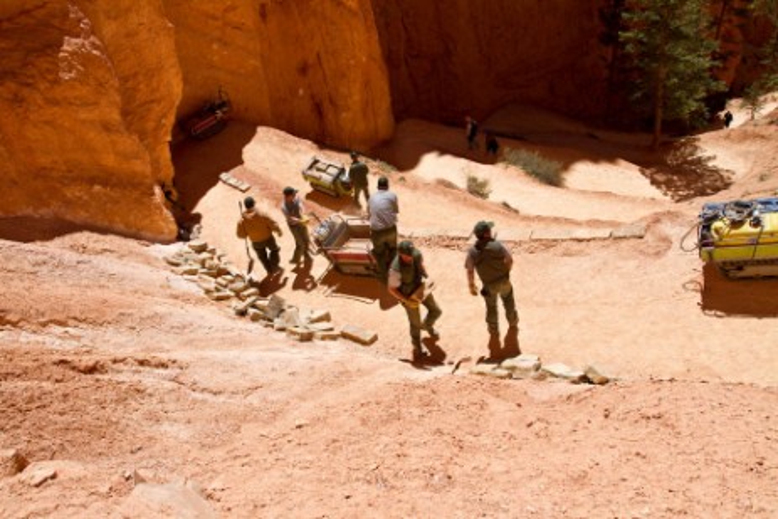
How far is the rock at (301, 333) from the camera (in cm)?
926.6
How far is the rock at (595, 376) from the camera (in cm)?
743.0
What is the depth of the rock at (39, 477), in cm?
457.0
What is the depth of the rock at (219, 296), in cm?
1043.8
